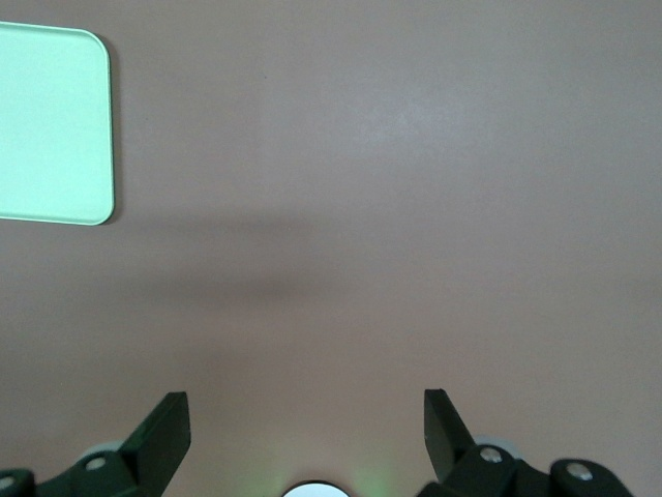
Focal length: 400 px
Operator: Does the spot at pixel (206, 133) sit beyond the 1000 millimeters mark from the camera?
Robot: no
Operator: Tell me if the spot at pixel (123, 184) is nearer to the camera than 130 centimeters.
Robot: yes
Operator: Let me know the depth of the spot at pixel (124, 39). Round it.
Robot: 55 centimeters
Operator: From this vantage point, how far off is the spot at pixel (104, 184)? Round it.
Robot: 59 centimeters
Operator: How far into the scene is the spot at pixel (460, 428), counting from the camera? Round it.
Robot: 12 centimeters
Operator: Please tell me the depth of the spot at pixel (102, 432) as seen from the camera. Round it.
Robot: 68 centimeters
